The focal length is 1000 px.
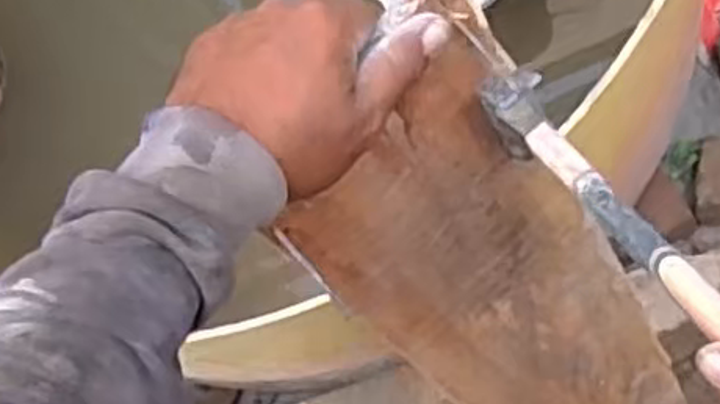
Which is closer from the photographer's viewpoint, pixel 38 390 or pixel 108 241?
pixel 38 390

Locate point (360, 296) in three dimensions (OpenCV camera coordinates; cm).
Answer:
(0.1, 5.8, 61.3)

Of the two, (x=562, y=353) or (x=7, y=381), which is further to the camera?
(x=562, y=353)

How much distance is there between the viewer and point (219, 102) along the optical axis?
0.462 meters

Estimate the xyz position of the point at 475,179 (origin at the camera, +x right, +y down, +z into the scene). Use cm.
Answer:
(7.0, -1.4, 61.1)

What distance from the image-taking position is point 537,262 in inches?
27.72

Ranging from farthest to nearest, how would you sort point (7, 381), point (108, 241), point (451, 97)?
point (451, 97)
point (108, 241)
point (7, 381)

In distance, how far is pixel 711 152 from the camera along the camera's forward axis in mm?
1236

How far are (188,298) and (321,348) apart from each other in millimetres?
558

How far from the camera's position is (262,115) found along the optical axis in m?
0.455

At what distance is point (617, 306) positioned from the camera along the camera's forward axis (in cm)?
83.8

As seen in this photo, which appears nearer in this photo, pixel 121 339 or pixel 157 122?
pixel 121 339

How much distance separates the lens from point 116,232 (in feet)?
1.369

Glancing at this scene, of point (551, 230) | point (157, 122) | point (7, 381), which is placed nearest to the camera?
point (7, 381)

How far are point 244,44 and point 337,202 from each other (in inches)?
4.42

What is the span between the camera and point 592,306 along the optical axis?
806 millimetres

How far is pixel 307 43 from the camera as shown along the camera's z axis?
46.7 centimetres

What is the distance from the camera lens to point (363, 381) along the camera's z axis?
1165 millimetres

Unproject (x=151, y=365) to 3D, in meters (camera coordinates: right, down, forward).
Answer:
(-0.084, 0.066, 0.408)

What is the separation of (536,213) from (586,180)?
0.158 meters

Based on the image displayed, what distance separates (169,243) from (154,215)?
0.014 meters

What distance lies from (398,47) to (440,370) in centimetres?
30.4

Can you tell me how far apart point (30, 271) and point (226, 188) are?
85 mm
